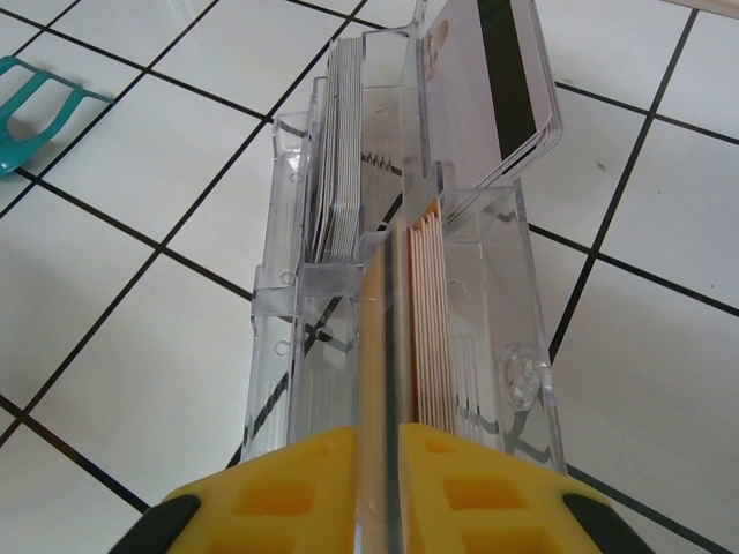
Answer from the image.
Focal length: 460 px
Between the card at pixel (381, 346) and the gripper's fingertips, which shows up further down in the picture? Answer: the gripper's fingertips
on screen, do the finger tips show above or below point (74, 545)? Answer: above
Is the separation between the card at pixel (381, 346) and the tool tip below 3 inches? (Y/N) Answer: Y
